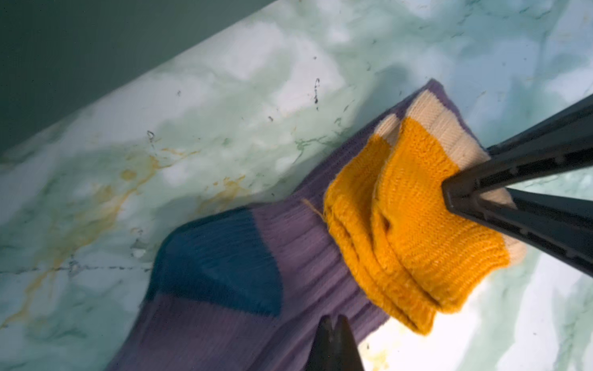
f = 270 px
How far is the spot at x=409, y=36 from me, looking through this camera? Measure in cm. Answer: 13.7 cm
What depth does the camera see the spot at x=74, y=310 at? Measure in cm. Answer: 11.7 cm
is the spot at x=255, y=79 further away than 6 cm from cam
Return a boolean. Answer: True
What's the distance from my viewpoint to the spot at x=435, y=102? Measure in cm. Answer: 10.3 cm
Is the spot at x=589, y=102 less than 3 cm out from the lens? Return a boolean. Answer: False
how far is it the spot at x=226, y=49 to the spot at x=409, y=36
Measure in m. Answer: 0.096 m
